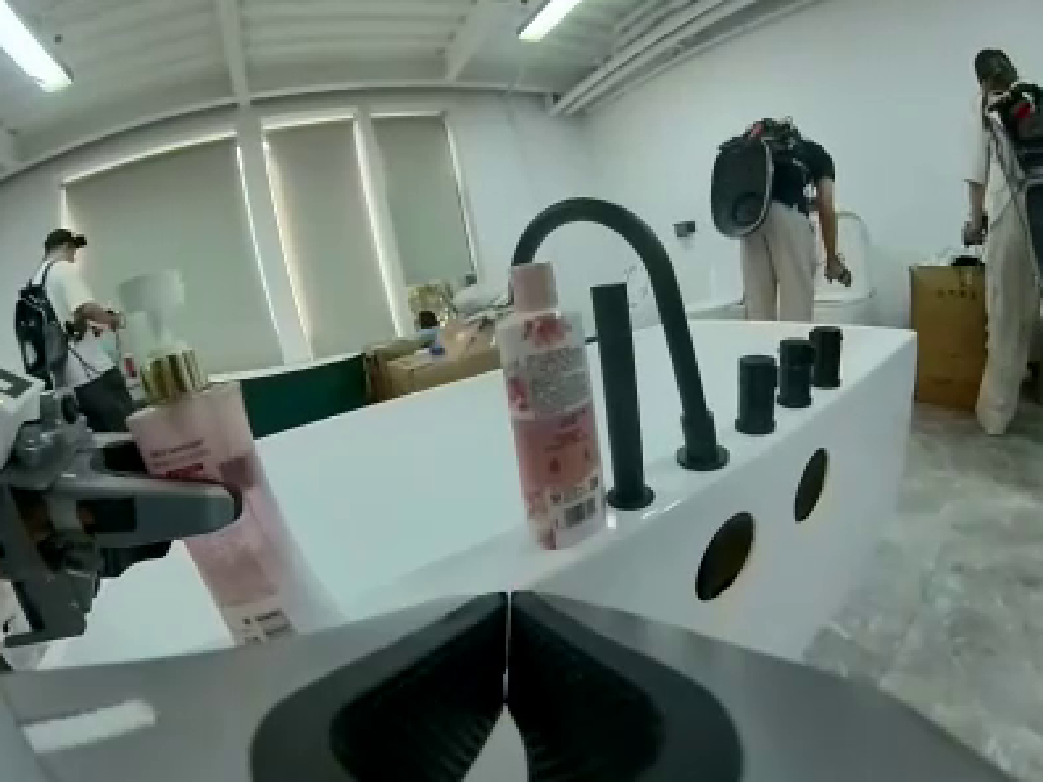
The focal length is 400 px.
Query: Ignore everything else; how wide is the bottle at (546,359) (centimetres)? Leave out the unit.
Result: 5.8
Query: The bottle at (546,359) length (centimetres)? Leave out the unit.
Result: 19.7
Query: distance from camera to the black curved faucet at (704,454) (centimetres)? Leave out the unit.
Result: 34.7
